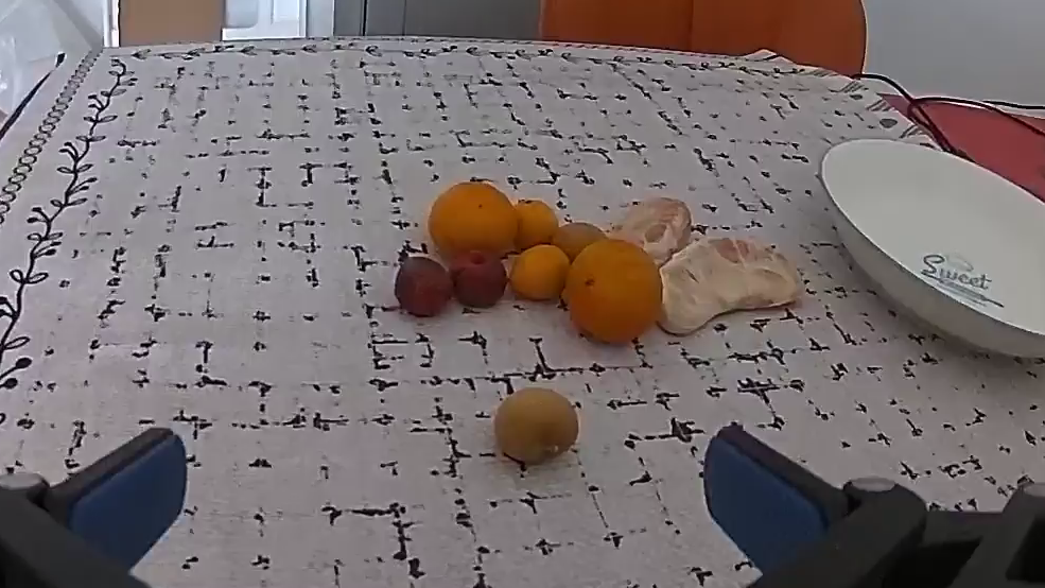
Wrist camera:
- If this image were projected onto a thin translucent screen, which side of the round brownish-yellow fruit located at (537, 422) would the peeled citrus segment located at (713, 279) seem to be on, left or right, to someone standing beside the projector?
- Right.
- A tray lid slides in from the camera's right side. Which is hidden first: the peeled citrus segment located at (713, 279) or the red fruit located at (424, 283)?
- The peeled citrus segment.
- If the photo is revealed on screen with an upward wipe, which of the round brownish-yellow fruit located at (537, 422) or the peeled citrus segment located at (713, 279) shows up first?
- The round brownish-yellow fruit.
